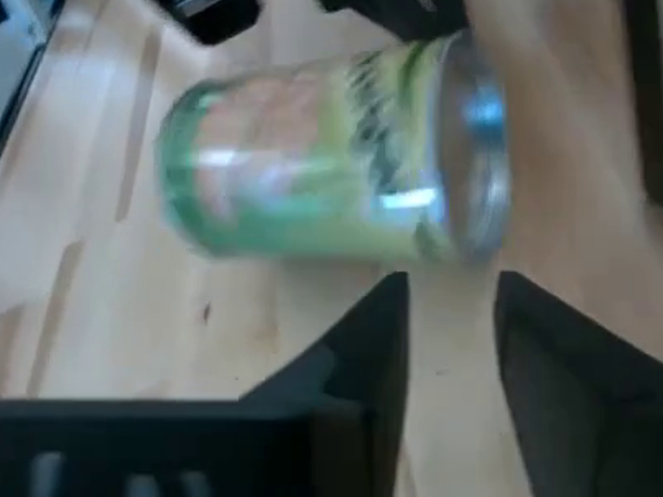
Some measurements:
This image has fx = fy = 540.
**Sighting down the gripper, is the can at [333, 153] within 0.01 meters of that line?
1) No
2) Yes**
1

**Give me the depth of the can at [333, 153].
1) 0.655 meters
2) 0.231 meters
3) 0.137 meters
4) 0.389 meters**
3

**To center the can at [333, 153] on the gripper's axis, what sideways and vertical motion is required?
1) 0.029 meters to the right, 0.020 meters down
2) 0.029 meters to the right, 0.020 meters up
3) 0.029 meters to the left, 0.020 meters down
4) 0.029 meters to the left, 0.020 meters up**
4

